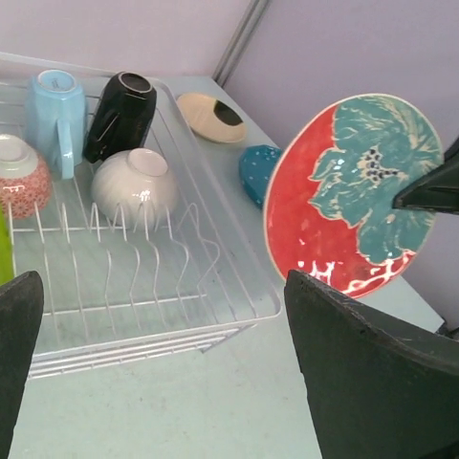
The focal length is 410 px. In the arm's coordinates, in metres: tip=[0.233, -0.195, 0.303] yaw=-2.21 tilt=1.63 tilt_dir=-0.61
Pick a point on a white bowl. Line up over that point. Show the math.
White bowl: at (134, 188)
Spot straight below the gripper: below the picture
Offset right in the picture ≈ 0.041 m
Offset up in the picture ≈ 0.303 m
Picture right, in the arm's axes = (cos(yaw), sin(yaw)) = (cos(-2.21), sin(-2.21)) = (-0.597, -0.803)
Picture up, in the arm's axes = (-sin(yaw), cos(yaw)) = (0.803, -0.597)
Move = offset right × picture right + offset up × picture up = 0.041 × (-0.597, -0.803) + 0.303 × (0.803, -0.597) = (0.219, -0.214) m
New position = tip + move = (0.233, -0.195) + (0.219, -0.214) = (0.452, -0.409) m
Distance to move = √(0.219² + (-0.214)²) = 0.306 m
Lined up before moving (within 0.02 m)? 0.306 ≥ 0.02, so no
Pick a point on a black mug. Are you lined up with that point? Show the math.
Black mug: at (125, 110)
Spot straight below the gripper: below the picture
Offset right in the picture ≈ 0.008 m
Offset up in the picture ≈ 0.396 m
Picture right, in the arm's axes = (cos(yaw), sin(yaw)) = (cos(-2.21), sin(-2.21)) = (-0.597, -0.803)
Picture up, in the arm's axes = (-sin(yaw), cos(yaw)) = (0.803, -0.597)
Move = offset right × picture right + offset up × picture up = 0.008 × (-0.597, -0.803) + 0.396 × (0.803, -0.597) = (0.313, -0.243) m
New position = tip + move = (0.233, -0.195) + (0.313, -0.243) = (0.546, -0.438) m
Distance to move = √(0.313² + (-0.243)²) = 0.396 m
Lined up (within 0.02 m)? 0.396 ≥ 0.02, so no
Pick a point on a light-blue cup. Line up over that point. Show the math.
Light-blue cup: at (54, 99)
Spot straight below the gripper: below the picture
Offset right in the picture ≈ -0.078 m
Offset up in the picture ≈ 0.353 m
Picture right, in the arm's axes = (cos(yaw), sin(yaw)) = (cos(-2.21), sin(-2.21)) = (-0.597, -0.803)
Picture up, in the arm's axes = (-sin(yaw), cos(yaw)) = (0.803, -0.597)
Move = offset right × picture right + offset up × picture up = -0.078 × (-0.597, -0.803) + 0.353 × (0.803, -0.597) = (0.330, -0.148) m
New position = tip + move = (0.233, -0.195) + (0.330, -0.148) = (0.563, -0.343) m
Distance to move = √(0.330² + (-0.148)²) = 0.362 m
Lined up before moving (within 0.02 m)? 0.362 ≥ 0.02, so no
